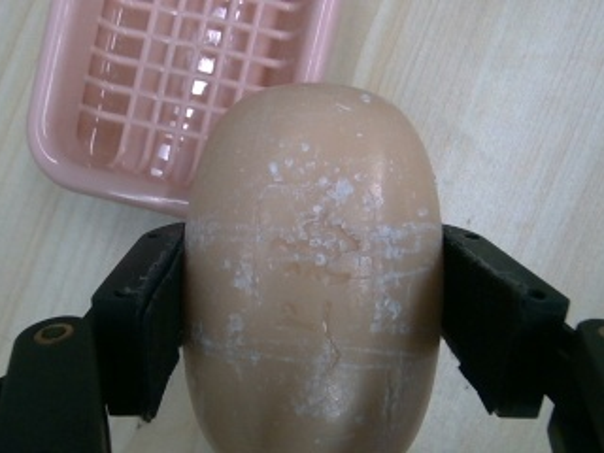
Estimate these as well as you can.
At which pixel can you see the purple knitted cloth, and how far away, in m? no purple knitted cloth visible
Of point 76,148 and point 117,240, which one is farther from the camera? point 117,240
